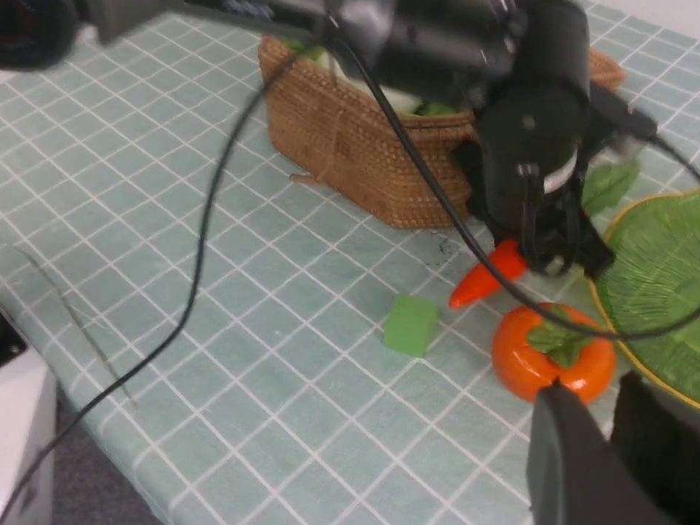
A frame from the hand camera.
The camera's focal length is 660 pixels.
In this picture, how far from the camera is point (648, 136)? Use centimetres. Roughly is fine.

Roughly 44 centimetres from the viewpoint.

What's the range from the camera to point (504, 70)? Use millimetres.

322 millimetres.

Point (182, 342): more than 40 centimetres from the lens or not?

yep

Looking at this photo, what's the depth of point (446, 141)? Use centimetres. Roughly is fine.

54 centimetres.

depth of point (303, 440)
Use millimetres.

508 millimetres, roughly.

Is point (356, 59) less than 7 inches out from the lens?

nope

